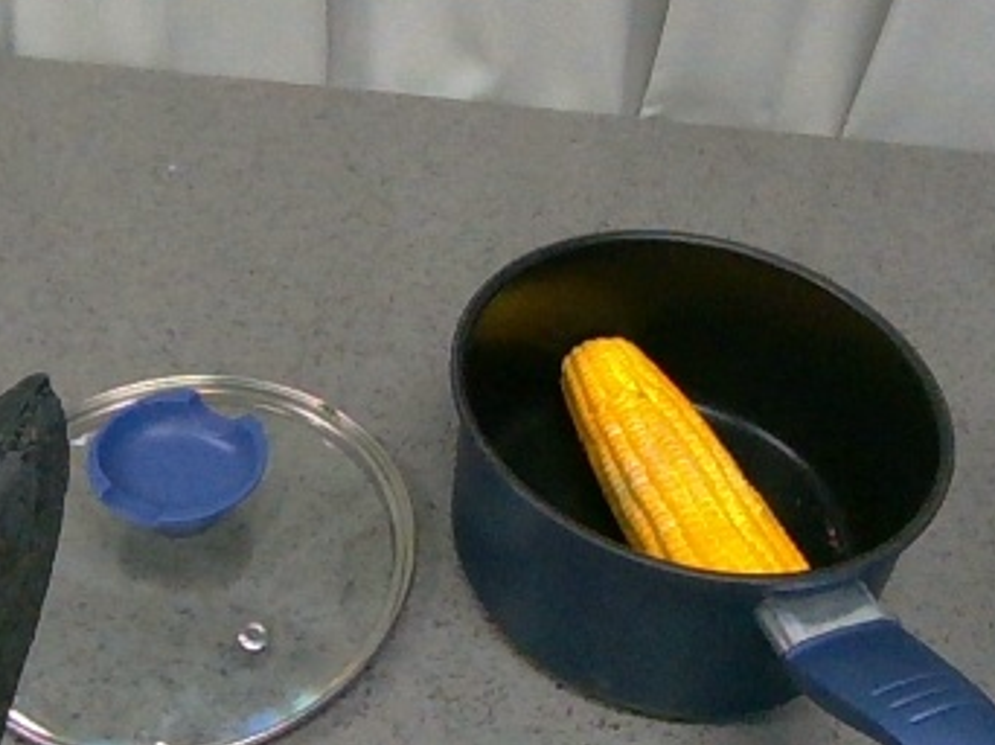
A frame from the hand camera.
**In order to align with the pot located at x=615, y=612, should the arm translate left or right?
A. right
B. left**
A

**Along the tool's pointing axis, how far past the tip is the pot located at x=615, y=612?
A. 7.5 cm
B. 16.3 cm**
B

